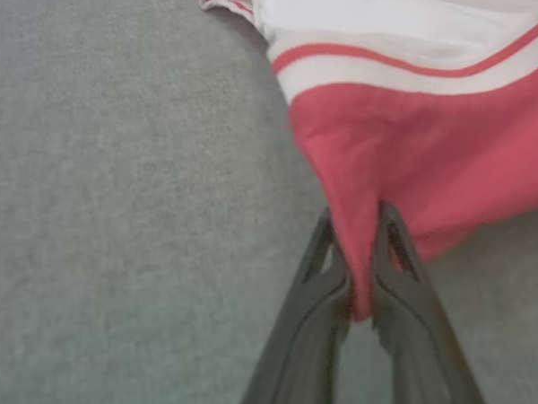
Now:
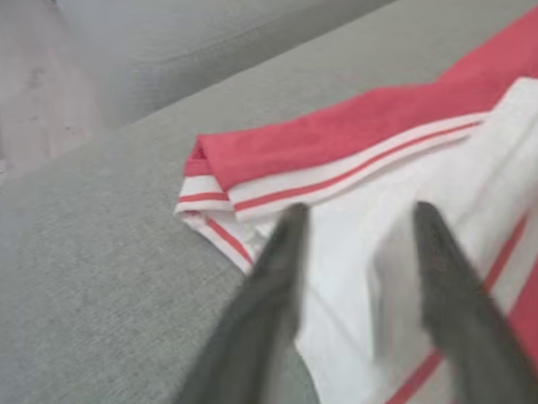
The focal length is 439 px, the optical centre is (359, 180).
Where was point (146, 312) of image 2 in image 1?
[224, 28]
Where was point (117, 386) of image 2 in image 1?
[185, 66]
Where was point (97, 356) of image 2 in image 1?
[174, 43]
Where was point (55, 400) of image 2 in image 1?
[130, 59]
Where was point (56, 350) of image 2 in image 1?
[140, 29]
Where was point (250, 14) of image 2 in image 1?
out of view
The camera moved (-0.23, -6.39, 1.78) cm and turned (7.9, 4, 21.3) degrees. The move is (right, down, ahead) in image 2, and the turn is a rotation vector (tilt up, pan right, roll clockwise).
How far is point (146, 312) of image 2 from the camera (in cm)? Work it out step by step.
Same point in image 1: (224, 28)
Lens distortion: small
Without the rotation = (224, 28) rotated by (-7.9, -4, -21.3) degrees = (159, 153)
Shift in y = 153 − 312 = -159 px
Pixels from centre = 153 − 180 = -27 px
Depth = (focal length × move down − pixels from centre × move ahead) ÷ shift = (439 × (-6.39) − (-27) × 1.78) ÷ (-159) = (-2805.21 − (-48.06)) ÷ (-159) = -2757.15 ÷ (-159) = 17.3 cm
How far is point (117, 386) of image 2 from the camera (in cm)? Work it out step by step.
Same point in image 1: (185, 66)
Lens distortion: too large to triangulate
Depth ≈ 15.0 cm
